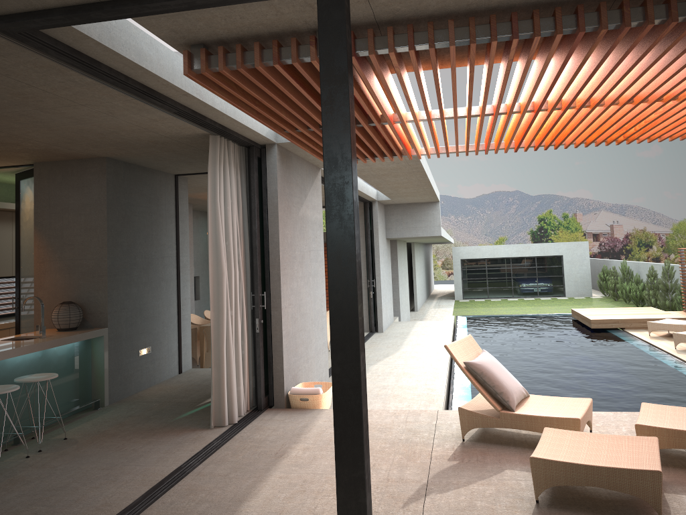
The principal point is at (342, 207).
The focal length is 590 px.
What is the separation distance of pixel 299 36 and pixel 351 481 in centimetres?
241

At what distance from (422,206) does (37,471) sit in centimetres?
1232

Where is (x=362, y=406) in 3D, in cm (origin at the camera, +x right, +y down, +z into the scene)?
(8, 80, 240)

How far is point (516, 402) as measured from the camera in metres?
5.13

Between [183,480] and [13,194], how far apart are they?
657 cm

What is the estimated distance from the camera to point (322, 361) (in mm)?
8353

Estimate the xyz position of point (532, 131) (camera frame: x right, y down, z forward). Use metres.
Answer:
(1.95, -0.79, 6.09)

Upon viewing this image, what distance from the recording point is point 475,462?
4.66m

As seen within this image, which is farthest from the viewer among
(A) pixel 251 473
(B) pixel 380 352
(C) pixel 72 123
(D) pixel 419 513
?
(B) pixel 380 352

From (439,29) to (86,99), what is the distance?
291 cm

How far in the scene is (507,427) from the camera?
499cm

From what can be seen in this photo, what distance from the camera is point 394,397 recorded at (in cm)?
808

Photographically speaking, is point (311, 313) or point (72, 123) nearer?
point (72, 123)

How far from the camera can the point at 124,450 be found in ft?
17.2

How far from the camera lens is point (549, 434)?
4385 mm

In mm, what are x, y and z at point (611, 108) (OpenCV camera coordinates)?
(2318, -851, 5102)

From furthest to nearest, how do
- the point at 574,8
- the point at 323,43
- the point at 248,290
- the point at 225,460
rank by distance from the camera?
the point at 248,290 → the point at 225,460 → the point at 574,8 → the point at 323,43

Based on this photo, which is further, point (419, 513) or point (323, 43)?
point (419, 513)

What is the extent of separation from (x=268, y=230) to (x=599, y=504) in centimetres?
417

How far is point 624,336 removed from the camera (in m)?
12.5

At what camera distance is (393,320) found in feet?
55.1

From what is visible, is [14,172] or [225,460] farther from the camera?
[14,172]

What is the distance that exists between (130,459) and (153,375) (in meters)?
3.07
